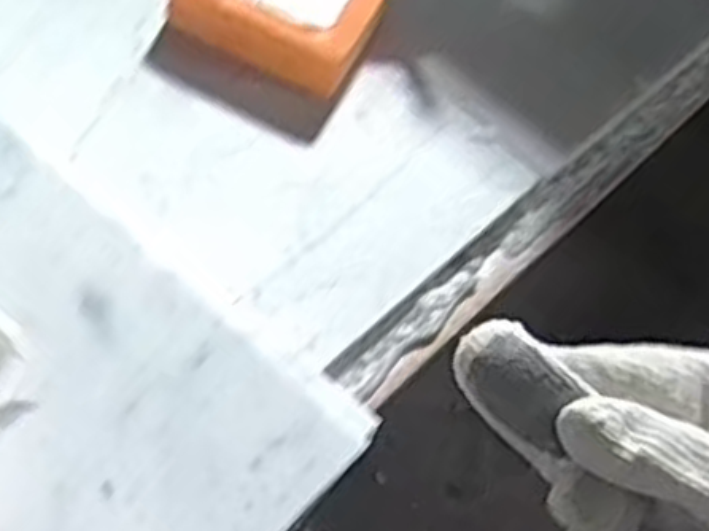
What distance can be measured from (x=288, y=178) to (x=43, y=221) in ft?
0.419

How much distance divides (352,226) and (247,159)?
5.9 centimetres

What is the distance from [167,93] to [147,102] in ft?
0.038

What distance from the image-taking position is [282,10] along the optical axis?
0.515 m

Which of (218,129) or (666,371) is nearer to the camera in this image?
(666,371)

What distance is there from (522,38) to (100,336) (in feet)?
0.946

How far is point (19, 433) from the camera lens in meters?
0.367

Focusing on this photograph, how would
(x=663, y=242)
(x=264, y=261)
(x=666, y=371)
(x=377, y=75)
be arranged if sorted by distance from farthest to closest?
1. (x=663, y=242)
2. (x=377, y=75)
3. (x=264, y=261)
4. (x=666, y=371)

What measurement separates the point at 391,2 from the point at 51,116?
0.181m

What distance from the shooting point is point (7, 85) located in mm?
494

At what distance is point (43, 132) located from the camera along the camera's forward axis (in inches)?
19.05

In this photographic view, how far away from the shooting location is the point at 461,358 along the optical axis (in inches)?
15.18

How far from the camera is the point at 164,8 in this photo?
0.522m

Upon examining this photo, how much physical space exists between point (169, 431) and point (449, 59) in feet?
0.866

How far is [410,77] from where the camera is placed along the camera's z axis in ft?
1.795

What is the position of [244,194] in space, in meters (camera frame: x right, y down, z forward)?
(-0.052, -0.032, 0.493)

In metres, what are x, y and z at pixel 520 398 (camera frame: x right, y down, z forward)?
(0.056, 0.046, 0.378)

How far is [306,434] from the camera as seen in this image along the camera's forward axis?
0.399 metres

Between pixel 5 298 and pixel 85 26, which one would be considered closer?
pixel 5 298

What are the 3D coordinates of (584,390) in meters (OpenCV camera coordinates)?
(0.077, 0.043, 0.377)

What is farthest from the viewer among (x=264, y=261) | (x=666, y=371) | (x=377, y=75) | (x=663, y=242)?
(x=663, y=242)

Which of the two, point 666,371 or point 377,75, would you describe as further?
point 377,75

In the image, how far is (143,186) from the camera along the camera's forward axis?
48.2cm
